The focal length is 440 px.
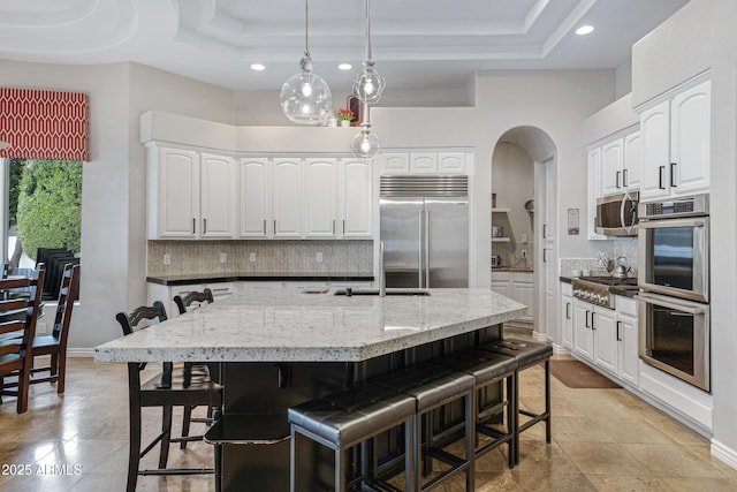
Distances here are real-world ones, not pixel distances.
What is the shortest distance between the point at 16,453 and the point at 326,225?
3543mm

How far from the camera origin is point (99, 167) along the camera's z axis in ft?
16.2

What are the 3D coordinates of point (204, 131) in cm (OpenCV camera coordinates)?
(-191, -133, 517)

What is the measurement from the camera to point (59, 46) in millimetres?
4566

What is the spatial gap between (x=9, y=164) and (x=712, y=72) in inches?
260

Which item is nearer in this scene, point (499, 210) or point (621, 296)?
point (621, 296)

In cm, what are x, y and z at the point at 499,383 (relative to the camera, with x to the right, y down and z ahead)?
(89, 93, 302)

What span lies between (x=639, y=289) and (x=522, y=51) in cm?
287

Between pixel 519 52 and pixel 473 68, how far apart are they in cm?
54

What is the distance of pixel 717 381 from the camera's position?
8.78 ft

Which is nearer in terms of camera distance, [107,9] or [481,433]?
[481,433]

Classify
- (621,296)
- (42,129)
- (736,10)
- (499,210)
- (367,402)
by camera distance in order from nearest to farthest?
(367,402) → (736,10) → (621,296) → (42,129) → (499,210)

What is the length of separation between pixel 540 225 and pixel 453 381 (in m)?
4.34

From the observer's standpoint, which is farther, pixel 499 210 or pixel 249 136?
pixel 499 210

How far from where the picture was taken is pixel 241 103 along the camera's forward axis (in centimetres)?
595

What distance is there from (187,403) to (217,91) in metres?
4.77

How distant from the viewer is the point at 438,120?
5.21m

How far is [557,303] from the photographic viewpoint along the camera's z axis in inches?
203

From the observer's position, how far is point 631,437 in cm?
298

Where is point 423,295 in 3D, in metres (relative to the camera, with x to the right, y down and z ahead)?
(0.40, 0.36, 3.27)

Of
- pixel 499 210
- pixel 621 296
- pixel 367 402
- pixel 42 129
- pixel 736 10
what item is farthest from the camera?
pixel 499 210

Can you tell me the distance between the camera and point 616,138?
4.43 m

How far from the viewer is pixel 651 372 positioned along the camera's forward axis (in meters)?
3.40
